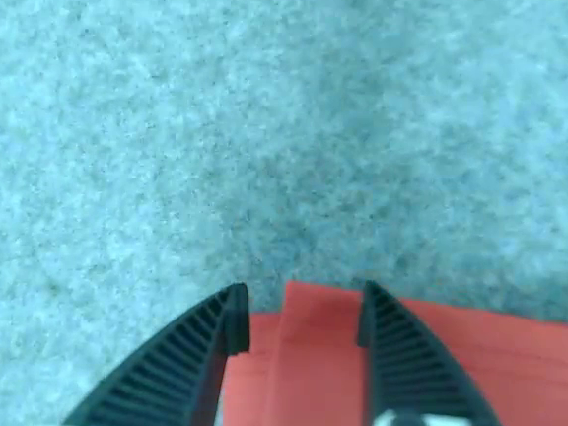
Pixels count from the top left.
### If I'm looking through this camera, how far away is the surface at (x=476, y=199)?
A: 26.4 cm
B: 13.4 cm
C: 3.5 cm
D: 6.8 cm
B

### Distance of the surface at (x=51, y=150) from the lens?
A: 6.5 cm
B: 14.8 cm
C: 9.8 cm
B

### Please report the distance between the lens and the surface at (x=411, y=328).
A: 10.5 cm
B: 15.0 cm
A

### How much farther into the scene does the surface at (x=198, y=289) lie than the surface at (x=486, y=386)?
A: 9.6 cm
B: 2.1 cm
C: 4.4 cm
B

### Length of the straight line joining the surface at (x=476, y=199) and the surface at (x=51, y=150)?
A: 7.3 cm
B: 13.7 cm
B

